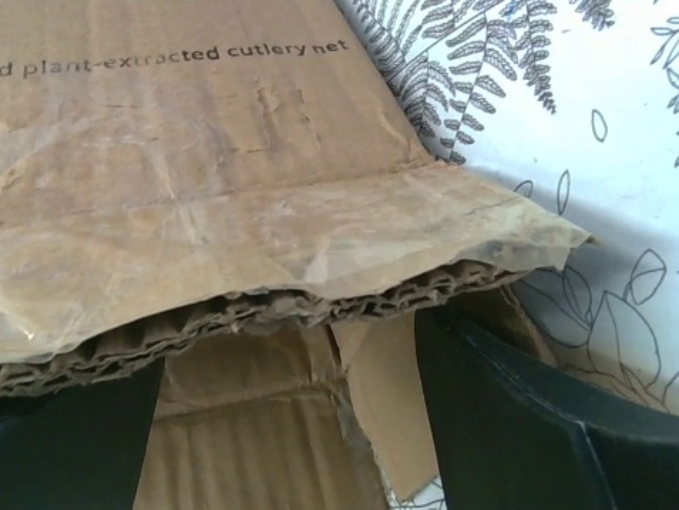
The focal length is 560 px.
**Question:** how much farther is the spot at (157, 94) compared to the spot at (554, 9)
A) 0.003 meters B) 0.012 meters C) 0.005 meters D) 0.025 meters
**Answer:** D) 0.025 meters

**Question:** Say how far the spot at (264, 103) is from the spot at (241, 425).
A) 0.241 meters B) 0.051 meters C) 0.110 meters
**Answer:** C) 0.110 meters

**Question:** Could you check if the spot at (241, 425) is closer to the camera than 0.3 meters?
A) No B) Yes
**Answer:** B) Yes

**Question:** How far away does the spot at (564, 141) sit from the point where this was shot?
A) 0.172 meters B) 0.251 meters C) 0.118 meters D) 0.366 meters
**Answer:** C) 0.118 meters

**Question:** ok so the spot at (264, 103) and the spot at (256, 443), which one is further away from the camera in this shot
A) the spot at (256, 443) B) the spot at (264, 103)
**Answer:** A) the spot at (256, 443)

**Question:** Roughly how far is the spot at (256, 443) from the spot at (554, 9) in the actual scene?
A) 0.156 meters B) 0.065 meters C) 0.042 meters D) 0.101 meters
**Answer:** A) 0.156 meters

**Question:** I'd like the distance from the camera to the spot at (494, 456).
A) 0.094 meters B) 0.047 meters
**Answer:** A) 0.094 meters

